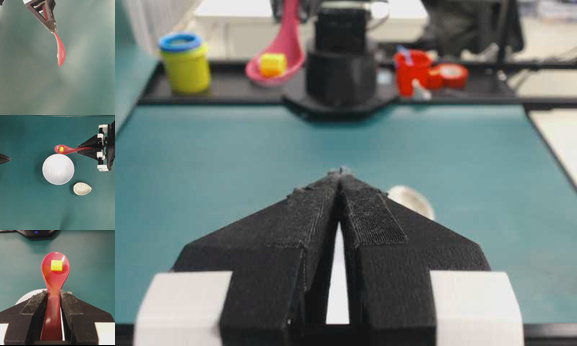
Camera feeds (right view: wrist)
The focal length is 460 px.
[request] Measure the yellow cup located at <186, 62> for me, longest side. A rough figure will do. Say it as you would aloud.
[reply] ten centimetres
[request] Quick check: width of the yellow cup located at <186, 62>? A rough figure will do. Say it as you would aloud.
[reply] seven centimetres
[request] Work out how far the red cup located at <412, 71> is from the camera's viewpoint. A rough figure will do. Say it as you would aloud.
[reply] seventy-six centimetres
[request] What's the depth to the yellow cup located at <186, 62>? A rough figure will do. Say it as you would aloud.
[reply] seventy-one centimetres
